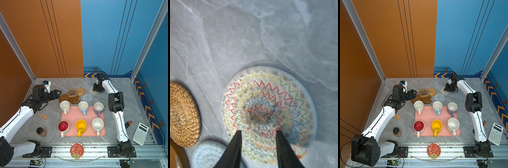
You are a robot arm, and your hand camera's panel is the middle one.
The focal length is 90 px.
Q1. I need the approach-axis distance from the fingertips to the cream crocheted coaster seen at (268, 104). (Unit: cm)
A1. 1.6 centimeters

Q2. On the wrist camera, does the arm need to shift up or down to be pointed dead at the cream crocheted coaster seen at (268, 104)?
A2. up

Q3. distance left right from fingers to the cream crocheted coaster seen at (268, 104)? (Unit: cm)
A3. right by 1.0 centimeters

